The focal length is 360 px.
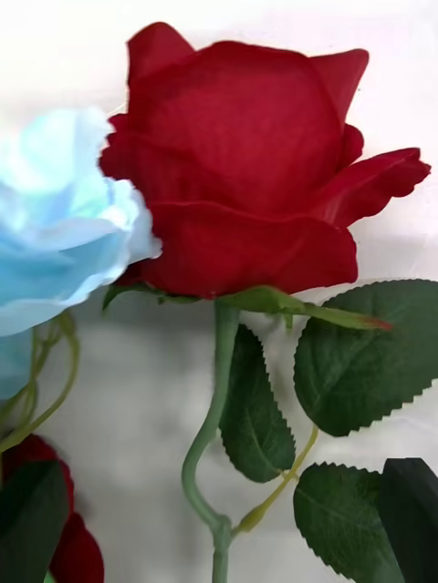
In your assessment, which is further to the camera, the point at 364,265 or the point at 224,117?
the point at 364,265

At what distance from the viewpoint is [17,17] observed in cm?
13.7

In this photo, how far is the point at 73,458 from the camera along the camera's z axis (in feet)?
0.50

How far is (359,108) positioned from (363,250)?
50mm

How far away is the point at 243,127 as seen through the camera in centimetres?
7.2

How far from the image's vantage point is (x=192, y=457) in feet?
0.47

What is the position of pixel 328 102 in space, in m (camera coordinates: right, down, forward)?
(0.024, -0.040, 0.074)

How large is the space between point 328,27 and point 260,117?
0.278 ft

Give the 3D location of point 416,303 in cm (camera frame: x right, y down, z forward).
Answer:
(6.7, 0.4, 11.8)

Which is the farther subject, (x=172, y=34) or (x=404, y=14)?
(x=404, y=14)

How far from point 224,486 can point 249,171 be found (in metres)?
0.13

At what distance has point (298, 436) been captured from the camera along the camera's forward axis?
141mm

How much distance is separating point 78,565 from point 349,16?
0.23 m

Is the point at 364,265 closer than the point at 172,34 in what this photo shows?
No

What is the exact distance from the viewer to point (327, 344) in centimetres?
12.1

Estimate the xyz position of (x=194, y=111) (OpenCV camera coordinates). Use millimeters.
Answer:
(-4, -37, 72)

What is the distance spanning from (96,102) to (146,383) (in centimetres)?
11.2

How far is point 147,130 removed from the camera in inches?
3.00

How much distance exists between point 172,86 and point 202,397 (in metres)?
0.11

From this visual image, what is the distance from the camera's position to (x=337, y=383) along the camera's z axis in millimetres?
114

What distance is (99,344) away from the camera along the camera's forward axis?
0.15 metres
